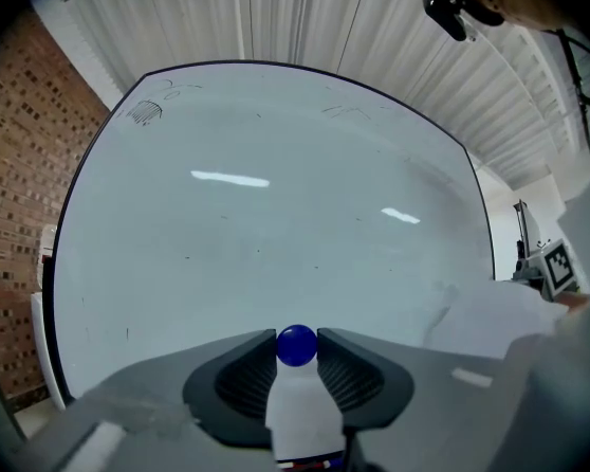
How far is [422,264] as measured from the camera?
10.38 inches

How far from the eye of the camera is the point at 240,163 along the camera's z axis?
23.1 cm

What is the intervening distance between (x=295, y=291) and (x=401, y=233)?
21.8cm

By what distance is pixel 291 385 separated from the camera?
0.18 metres

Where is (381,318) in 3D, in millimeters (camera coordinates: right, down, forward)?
(144, 134, 228)

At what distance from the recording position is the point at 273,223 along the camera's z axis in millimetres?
223

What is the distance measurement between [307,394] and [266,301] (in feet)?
0.55

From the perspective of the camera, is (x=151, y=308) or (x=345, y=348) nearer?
(x=345, y=348)

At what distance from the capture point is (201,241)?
20.0cm

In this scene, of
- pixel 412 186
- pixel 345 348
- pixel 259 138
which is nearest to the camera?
pixel 345 348

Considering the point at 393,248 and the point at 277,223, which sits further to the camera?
the point at 393,248

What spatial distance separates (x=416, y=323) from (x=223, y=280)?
1.141 ft

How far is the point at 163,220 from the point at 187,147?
0.13 meters

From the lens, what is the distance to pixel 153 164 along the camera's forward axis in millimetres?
204

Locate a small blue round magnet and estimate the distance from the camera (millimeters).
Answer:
(297,345), 98 millimeters

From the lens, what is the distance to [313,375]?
0.616 ft

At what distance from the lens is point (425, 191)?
0.983ft

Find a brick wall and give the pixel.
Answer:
(2, 185)

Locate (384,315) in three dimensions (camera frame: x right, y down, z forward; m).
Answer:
(0.151, 0.132, 0.229)
